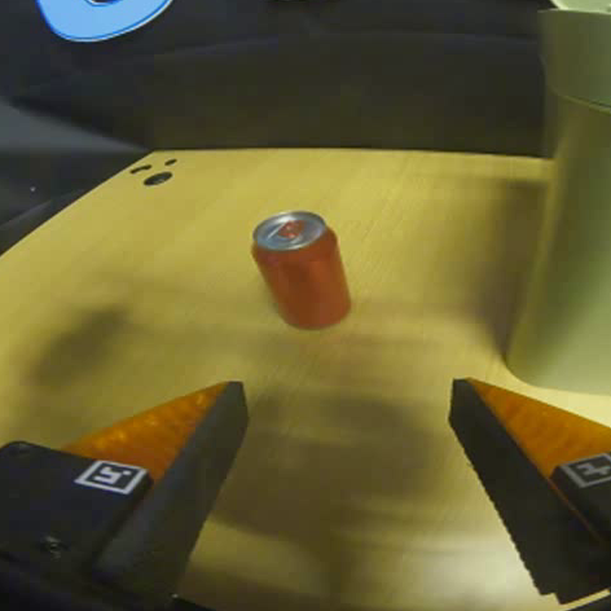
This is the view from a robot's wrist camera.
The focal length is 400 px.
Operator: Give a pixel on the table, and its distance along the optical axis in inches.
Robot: (133, 308), 14.4 inches
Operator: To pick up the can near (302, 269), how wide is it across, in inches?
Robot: Approx. 2.3 inches
